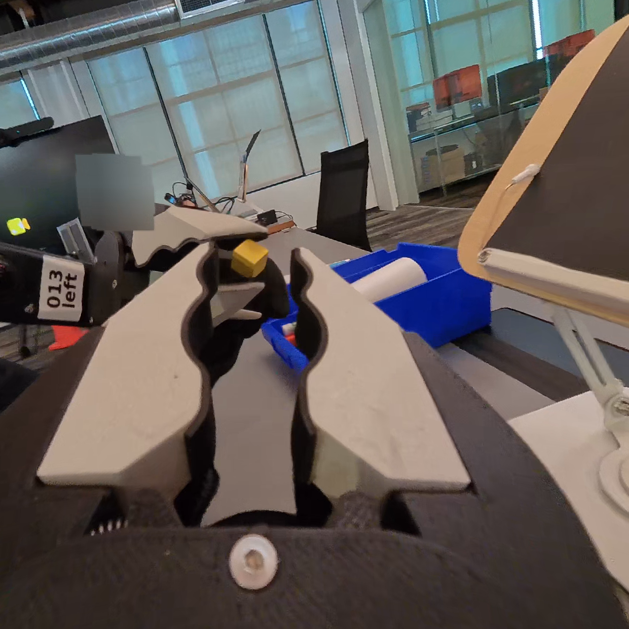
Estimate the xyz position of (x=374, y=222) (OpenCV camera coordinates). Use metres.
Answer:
(0.671, -1.156, 4.966)

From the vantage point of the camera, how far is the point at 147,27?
12.176ft

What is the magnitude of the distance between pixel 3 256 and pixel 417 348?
0.221m

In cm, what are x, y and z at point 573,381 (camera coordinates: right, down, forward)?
(25.8, 6.5, 46.5)

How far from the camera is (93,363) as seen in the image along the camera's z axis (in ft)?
0.256

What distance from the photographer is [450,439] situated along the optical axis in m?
0.076

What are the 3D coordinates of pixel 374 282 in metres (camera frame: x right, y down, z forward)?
(0.084, -0.053, 0.634)

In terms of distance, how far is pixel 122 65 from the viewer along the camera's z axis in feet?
14.067

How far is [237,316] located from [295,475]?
10.04 inches

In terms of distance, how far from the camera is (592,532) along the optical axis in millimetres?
312

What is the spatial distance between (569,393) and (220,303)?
41.6 centimetres

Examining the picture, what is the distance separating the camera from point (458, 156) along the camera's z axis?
5163 mm

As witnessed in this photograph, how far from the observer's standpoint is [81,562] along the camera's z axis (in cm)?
4.7

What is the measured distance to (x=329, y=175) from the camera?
6.306 ft

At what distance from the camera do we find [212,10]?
3755 millimetres
